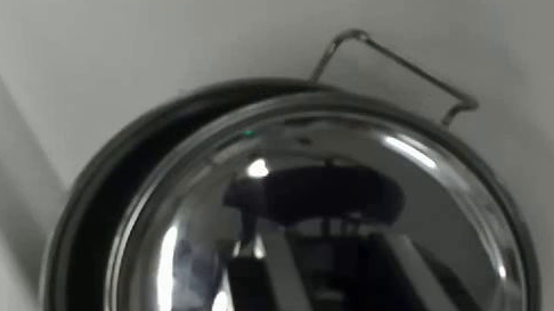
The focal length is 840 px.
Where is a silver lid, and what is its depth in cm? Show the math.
Position in the image: (319, 162)
Opposite edges: (119, 227), (513, 207)
Apparent size = √((513 − 119)² + (227 − 207)²) = 395 px
True size ≈ 8.6 cm
Distance = focal length × true size / apparent size = 840 × 8.6 / 395 = 18.3 cm
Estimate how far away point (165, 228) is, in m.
0.185
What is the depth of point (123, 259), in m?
0.186
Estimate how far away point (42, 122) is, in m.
0.223
